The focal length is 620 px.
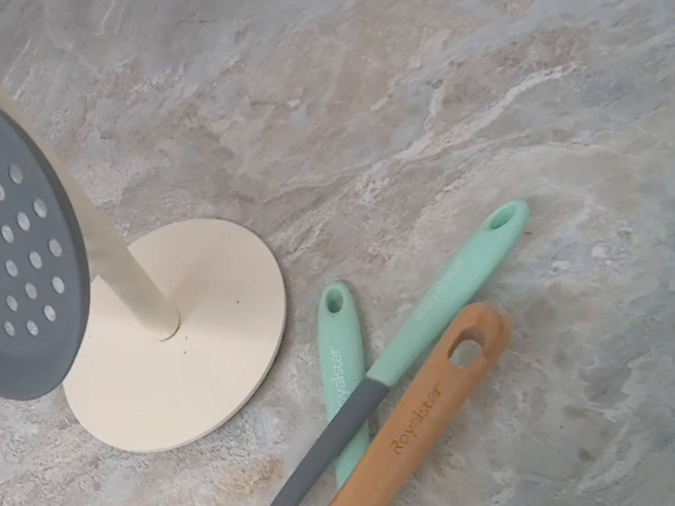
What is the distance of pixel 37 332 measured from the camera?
0.211m

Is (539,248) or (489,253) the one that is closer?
(489,253)

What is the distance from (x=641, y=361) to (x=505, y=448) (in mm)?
64

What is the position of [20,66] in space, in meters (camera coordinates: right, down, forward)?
(-0.275, -0.149, 0.527)

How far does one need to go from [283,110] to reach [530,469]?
0.251 m

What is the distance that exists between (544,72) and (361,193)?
0.356 feet

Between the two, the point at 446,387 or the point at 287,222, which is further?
the point at 287,222

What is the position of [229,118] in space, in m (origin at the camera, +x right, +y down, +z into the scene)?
(-0.076, -0.081, 0.426)

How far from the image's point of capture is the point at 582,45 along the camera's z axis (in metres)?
0.379

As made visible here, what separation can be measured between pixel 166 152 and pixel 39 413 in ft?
0.605

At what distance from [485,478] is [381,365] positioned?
0.064m

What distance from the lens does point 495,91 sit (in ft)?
1.243

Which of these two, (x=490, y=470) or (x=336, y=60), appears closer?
(x=490, y=470)

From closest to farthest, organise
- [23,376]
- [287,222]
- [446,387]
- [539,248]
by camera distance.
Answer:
[23,376] → [446,387] → [539,248] → [287,222]

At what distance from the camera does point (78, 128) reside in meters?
0.466

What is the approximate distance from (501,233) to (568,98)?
9.5 cm

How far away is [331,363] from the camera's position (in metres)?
0.306

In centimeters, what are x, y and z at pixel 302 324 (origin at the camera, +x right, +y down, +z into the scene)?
(-2.1, 3.7, 33.6)

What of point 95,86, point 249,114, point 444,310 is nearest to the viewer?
point 444,310

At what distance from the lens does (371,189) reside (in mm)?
367

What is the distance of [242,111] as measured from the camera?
424mm

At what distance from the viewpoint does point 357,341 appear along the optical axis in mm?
313

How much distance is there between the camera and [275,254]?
362 millimetres
